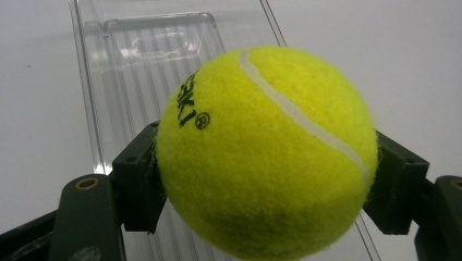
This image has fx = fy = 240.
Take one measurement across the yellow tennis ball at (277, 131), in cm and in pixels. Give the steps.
True span ≈ 4.8 cm
Endpoints: (215, 246), (317, 59)
Apparent span = √((317 − 215)² + (246 − 59)²) = 213 px
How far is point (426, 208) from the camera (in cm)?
6.8
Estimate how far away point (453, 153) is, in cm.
22.8
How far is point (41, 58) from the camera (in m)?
0.177
